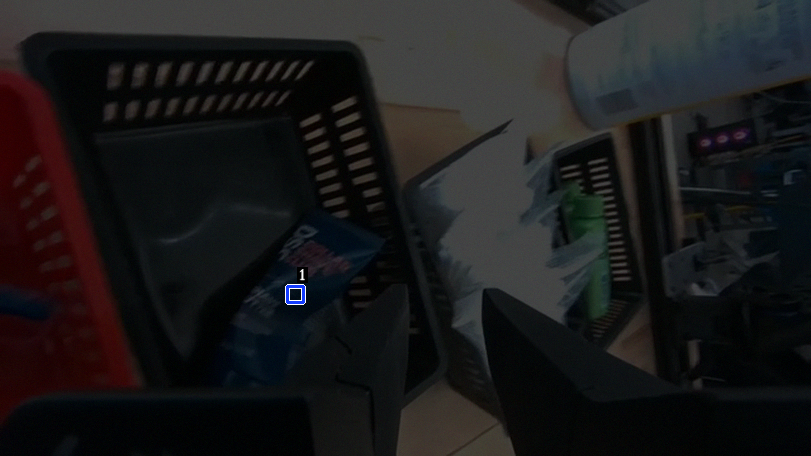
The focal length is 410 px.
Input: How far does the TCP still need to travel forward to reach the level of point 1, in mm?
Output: 61 millimeters.
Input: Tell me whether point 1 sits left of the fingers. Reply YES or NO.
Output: YES.
